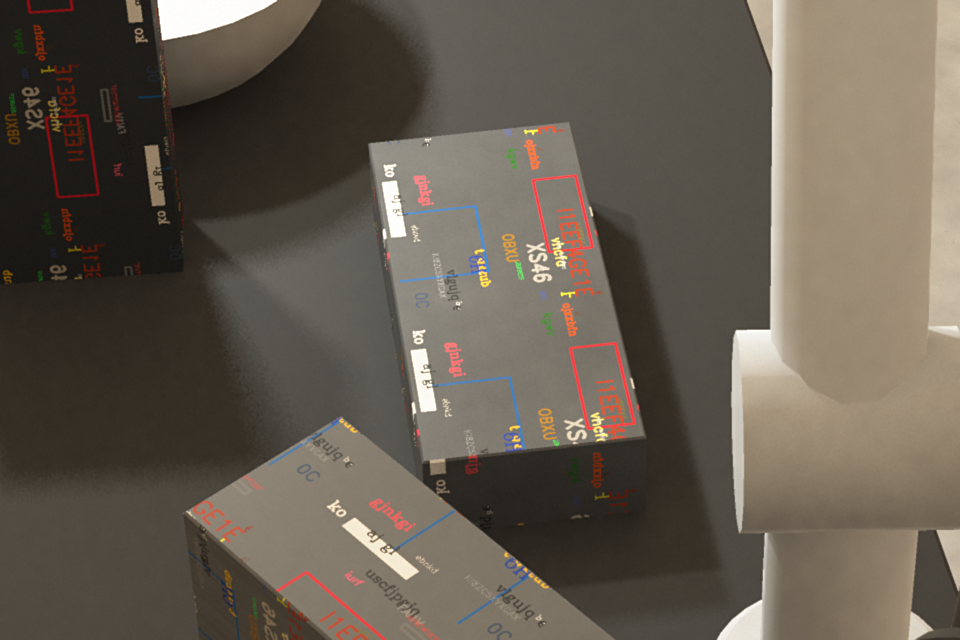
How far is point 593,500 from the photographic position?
1264 mm

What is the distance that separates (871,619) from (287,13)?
1.411ft

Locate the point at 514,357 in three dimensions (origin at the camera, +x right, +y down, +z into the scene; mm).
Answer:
(13, 14, 1279)

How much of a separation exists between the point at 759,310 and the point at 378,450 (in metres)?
0.37

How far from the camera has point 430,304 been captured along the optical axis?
130.2 cm

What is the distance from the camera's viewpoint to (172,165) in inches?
53.32

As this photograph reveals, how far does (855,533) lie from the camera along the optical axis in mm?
1080

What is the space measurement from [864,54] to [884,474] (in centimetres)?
13.8

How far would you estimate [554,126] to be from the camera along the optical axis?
138.0cm

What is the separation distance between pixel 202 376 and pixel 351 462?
335mm

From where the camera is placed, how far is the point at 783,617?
1.12m

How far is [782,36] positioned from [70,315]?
0.44m

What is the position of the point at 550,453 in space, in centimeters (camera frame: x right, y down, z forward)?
(2.6, 5.0, 124.4)

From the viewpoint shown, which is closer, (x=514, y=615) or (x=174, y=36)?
(x=514, y=615)

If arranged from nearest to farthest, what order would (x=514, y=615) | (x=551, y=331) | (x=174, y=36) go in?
(x=514, y=615) < (x=551, y=331) < (x=174, y=36)

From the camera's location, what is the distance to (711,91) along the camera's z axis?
57.42 inches

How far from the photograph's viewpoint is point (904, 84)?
3.332 ft

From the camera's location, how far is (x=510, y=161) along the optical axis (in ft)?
4.48

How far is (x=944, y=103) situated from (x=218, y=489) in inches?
63.39

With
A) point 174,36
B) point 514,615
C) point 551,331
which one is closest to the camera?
point 514,615

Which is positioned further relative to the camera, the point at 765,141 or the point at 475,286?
the point at 765,141

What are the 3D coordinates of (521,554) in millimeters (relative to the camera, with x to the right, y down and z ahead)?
(16, 89, 1258)

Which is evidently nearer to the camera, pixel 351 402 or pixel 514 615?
pixel 514 615
